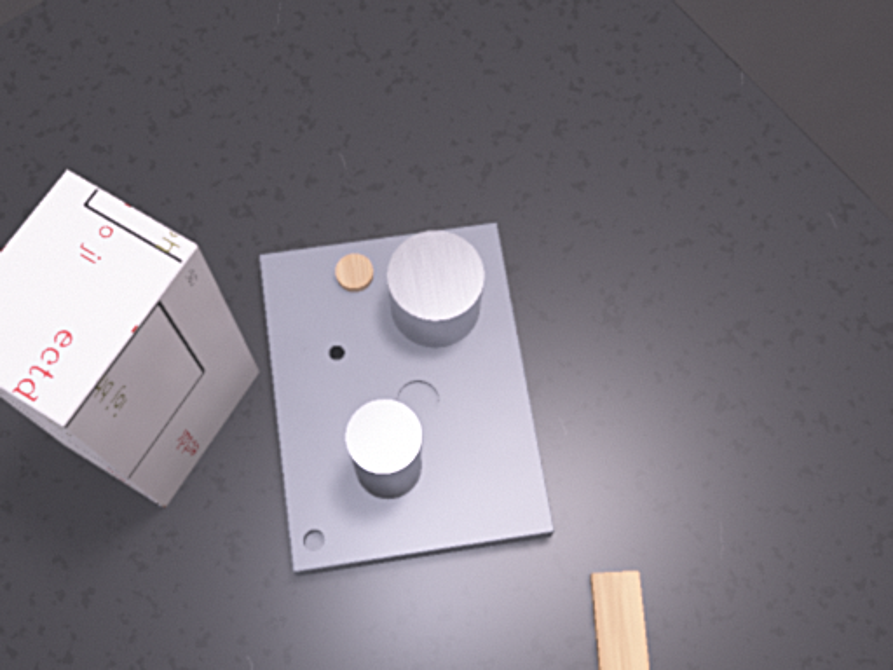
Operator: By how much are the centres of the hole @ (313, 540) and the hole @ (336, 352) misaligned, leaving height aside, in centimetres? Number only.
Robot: 9.5
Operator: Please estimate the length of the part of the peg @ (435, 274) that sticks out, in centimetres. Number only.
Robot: 4.1
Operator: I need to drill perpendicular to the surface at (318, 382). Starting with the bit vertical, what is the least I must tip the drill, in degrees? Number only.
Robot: 0
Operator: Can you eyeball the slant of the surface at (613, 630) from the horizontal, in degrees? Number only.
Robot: 0
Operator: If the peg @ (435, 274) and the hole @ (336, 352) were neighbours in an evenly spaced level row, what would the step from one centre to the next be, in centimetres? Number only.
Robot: 5.7
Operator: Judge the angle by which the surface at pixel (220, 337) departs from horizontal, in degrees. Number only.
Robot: 90
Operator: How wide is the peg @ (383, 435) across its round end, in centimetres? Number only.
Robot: 3.3
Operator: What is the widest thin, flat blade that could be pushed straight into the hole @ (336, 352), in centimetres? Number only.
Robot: 0.8
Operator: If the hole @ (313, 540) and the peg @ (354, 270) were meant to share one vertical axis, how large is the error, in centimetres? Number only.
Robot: 13.9
